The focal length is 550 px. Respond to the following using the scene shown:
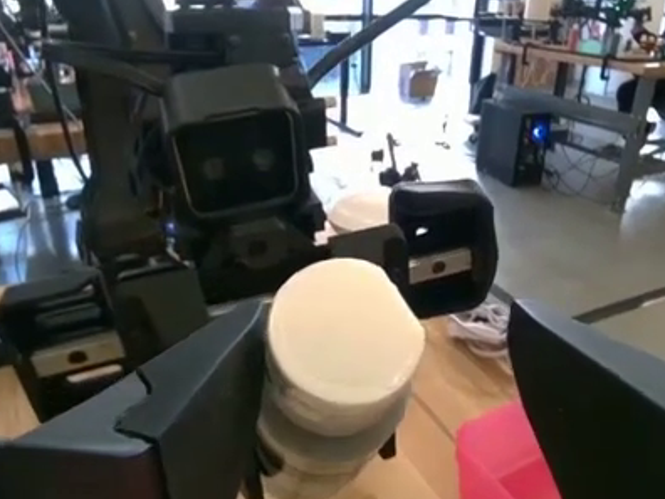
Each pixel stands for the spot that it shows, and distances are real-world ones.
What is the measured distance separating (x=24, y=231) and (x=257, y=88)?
9.440 feet

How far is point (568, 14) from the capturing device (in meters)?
3.480

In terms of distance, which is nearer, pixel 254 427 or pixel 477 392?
pixel 254 427

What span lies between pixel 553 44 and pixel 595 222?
4.341 ft

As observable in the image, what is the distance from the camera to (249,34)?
0.246 metres

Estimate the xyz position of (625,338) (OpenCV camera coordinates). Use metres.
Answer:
(1.132, 0.343, 2.077)

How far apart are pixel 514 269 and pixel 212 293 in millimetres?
2557

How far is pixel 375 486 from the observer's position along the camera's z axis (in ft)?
1.435

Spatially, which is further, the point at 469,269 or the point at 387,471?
the point at 387,471

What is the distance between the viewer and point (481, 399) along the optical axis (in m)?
0.527

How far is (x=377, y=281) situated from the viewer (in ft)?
0.332

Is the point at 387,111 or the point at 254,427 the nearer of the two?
the point at 254,427

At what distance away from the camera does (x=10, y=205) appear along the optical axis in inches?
108.49

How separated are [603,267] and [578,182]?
106.2 cm

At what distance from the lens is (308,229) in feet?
0.716

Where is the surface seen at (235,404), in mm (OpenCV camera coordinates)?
(-14, 23, 82)

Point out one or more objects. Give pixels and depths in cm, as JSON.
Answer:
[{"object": "white cap", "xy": [343, 357], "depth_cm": 9.2}]

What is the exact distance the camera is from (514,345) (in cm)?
10.8
